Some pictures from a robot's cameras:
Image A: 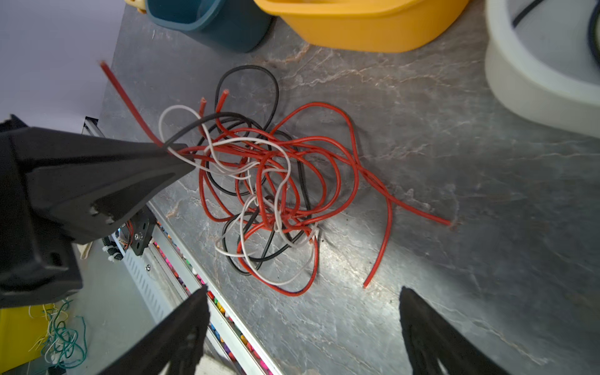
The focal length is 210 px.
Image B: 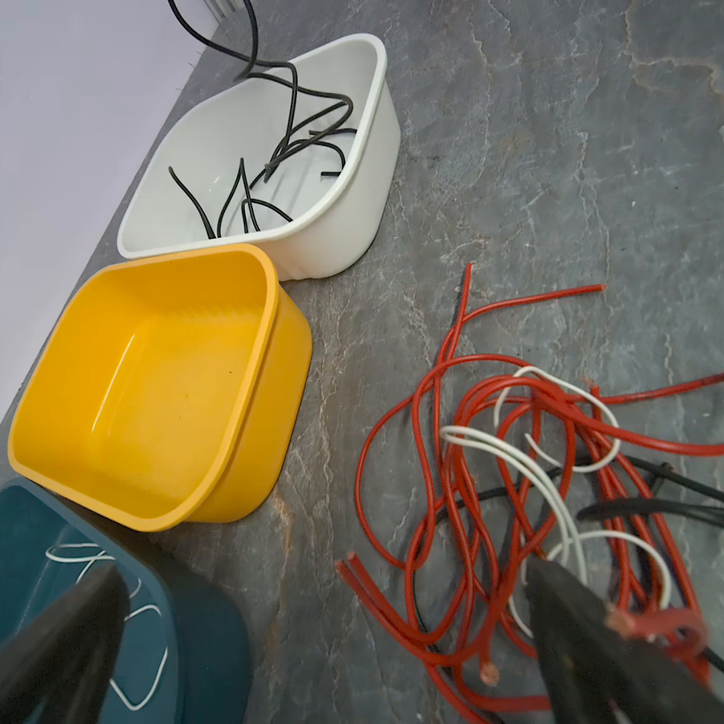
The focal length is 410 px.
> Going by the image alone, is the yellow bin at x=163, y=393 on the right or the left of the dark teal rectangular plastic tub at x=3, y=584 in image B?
Right.
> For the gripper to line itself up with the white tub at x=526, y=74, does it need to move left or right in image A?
Right.
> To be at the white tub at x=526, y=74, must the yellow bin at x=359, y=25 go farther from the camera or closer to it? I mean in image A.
Closer.
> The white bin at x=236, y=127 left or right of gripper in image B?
Left.
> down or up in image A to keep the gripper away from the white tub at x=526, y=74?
Down.
